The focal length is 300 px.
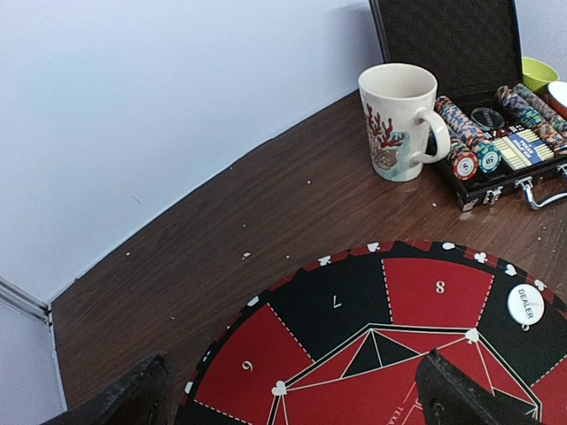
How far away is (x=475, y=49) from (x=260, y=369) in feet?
1.943

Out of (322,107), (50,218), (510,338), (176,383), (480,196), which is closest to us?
(510,338)

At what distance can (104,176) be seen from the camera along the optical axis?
0.392 m

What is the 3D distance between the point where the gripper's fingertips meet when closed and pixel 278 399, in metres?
0.211

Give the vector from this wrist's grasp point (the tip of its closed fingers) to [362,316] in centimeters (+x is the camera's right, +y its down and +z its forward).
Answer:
(7.3, 4.7, 20.1)

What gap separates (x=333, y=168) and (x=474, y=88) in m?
0.307

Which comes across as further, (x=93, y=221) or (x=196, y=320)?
(x=93, y=221)

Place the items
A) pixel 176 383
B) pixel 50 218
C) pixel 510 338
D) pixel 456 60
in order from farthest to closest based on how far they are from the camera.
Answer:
1. pixel 456 60
2. pixel 50 218
3. pixel 176 383
4. pixel 510 338

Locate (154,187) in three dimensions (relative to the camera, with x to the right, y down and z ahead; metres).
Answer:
(-0.224, -0.056, 0.450)

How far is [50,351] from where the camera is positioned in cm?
36.3

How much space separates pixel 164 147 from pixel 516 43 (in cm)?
66.8

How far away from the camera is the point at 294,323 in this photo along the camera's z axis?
0.308 meters

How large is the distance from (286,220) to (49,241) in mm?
396

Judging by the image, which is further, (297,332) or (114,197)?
(114,197)

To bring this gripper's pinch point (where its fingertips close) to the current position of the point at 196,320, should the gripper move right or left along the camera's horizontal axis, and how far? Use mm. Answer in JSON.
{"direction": "left", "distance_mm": 118}

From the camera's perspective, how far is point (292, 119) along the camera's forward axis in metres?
0.527

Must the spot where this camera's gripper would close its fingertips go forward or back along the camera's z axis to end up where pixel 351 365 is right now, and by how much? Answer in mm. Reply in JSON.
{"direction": "forward", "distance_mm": 174}

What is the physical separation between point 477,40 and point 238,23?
1.333 feet

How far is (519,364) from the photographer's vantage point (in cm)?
21.7

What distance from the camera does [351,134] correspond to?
0.474 metres

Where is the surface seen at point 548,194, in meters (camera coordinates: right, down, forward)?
(0.366, -0.039, 0.316)

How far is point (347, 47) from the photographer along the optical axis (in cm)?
49.6

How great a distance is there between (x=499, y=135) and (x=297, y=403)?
45.9 centimetres

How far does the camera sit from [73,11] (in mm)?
231

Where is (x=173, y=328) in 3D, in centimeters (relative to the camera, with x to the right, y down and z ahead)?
(-14.9, 13.3, 33.6)

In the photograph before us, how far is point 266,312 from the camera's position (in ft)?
1.059

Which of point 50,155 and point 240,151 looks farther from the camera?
point 240,151
